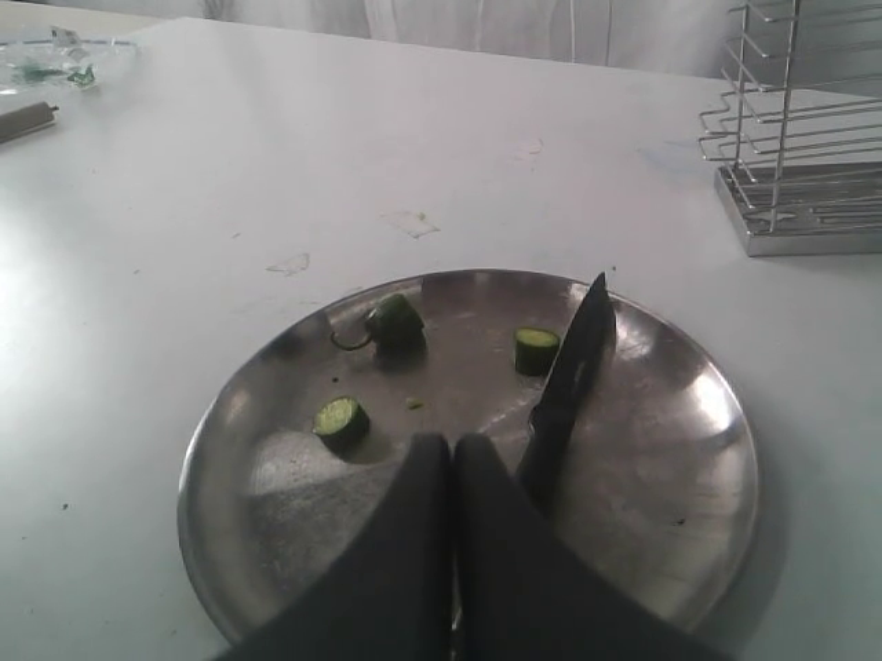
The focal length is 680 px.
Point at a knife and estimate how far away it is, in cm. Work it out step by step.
Location: (568, 375)
Opposite edges: (546, 383), (588, 398)
Size in the image = sqrt((588 - 546)^2 + (398 - 383)^2) = 45 px
True size: about 2.5 cm
Depth = focal length * true size / size in the image = 680 * 2.5 / 45 = 37.8 cm
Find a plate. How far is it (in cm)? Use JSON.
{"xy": [682, 462], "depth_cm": 32.0}
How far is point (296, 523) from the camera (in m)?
0.303
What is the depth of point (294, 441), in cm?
34.8
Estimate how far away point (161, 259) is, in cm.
53.5
